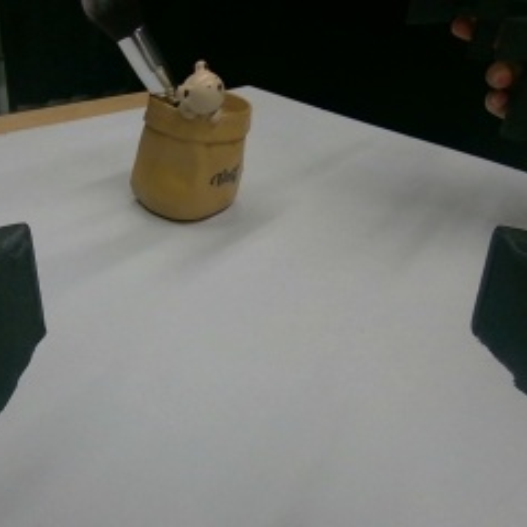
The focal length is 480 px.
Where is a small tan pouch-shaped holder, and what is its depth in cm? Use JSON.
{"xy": [189, 150], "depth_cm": 31.7}
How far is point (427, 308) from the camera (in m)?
0.30
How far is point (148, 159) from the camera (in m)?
0.33
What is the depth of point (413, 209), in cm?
43.1
